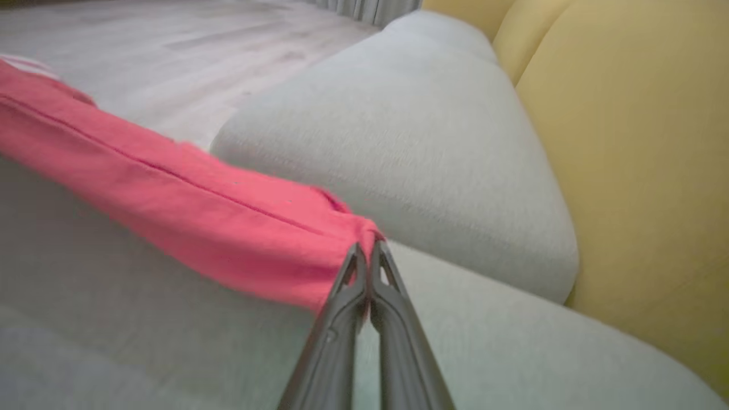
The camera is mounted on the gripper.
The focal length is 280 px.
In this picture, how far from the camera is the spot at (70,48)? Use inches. 43.0
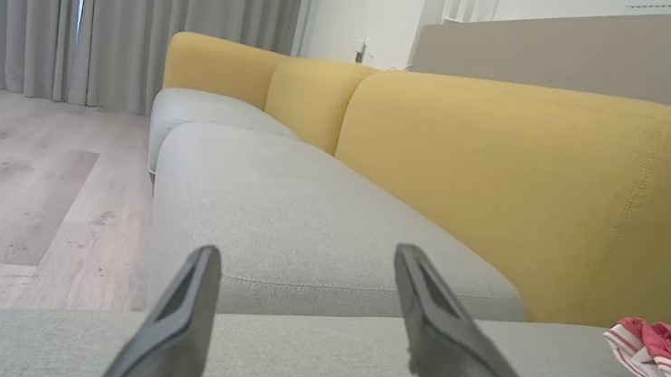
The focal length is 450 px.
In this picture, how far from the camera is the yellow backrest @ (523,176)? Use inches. 33.4
